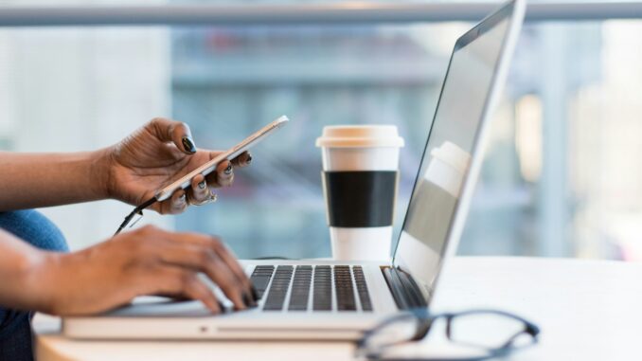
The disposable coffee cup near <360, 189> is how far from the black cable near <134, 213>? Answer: 24.0 cm
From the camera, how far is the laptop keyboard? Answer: 90.5 cm
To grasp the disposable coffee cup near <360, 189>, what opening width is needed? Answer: 7.7 cm
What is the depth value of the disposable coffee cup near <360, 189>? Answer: 116.3 cm
